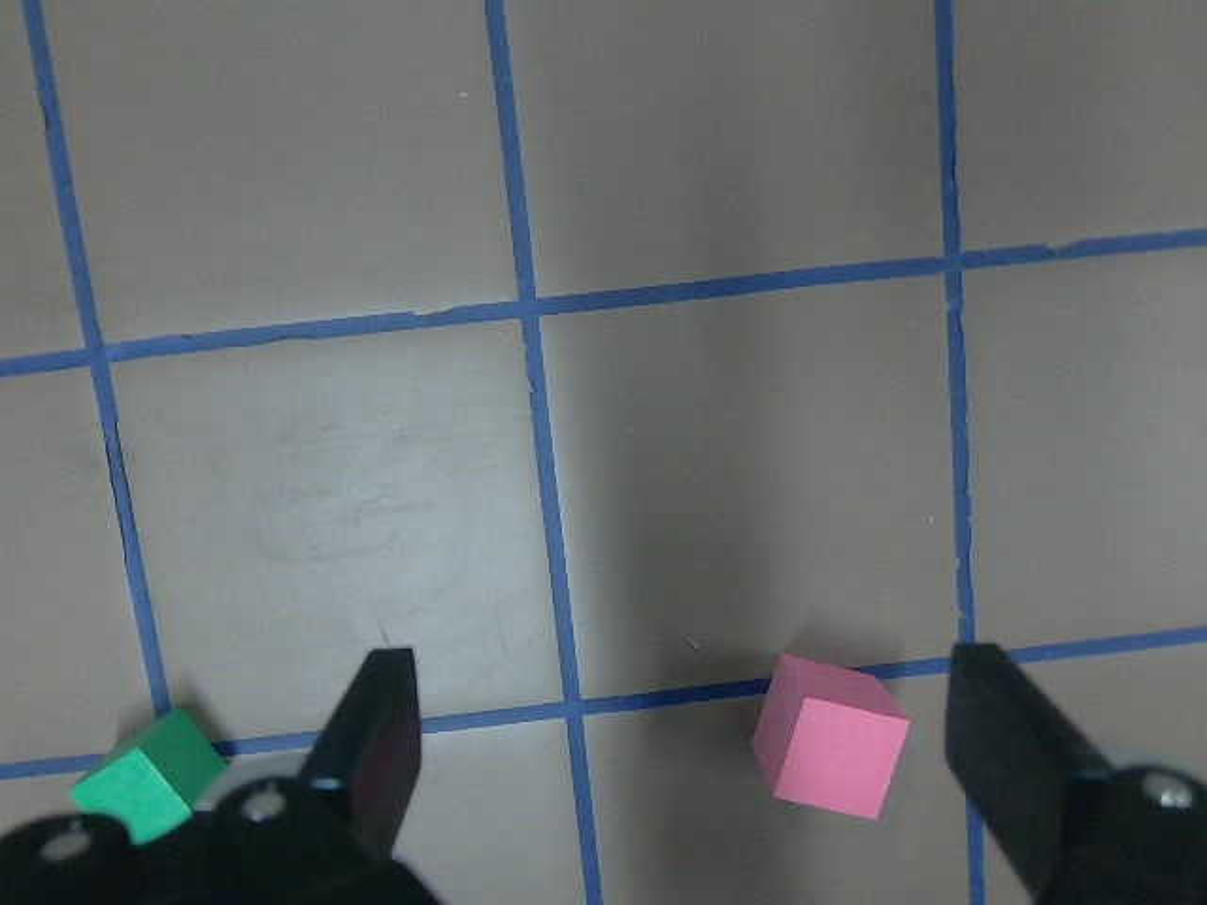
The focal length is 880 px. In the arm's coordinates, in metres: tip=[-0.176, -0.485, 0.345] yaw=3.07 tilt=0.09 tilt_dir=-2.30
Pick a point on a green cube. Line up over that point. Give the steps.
Green cube: at (148, 783)
Going straight down, the gripper lands at: (618, 437)
Gap right in the image ≈ -0.257 m
Gap up in the image ≈ -0.176 m
Image right, in the arm's axes = (cos(yaw), sin(yaw)) = (cos(3.07), sin(3.07)) = (-0.997, 0.072)
Image up, in the arm's axes = (-sin(yaw), cos(yaw)) = (-0.072, -0.997)
Move = gap right × image right + gap up × image up = -0.257 × (-0.997, 0.072) + (-0.176) × (-0.072, -0.997) = (0.269, 0.157) m
Goal = tip + move = (-0.176, -0.485) + (0.269, 0.157) = (0.093, -0.328) m
Length of the move = √(0.269² + 0.157²) = 0.311 m
Already lined up (within 0.02 m)? 0.311 ≥ 0.02, so no
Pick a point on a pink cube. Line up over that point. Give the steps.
Pink cube: at (832, 730)
Going straight down, the gripper lands at: (618, 437)
Gap right in the image ≈ 0.110 m
Gap up in the image ≈ -0.156 m
Image right, in the arm's axes = (cos(yaw), sin(yaw)) = (cos(3.07), sin(3.07)) = (-0.997, 0.072)
Image up, in the arm's axes = (-sin(yaw), cos(yaw)) = (-0.072, -0.997)
Move = gap right × image right + gap up × image up = 0.110 × (-0.997, 0.072) + (-0.156) × (-0.072, -0.997) = (-0.098, 0.163) m
Goal = tip + move = (-0.176, -0.485) + (-0.098, 0.163) = (-0.274, -0.322) m
Length of the move = √((-0.098)² + 0.163²) = 0.190 m
Already lined up (within 0.02 m)? 0.190 ≥ 0.02, so no
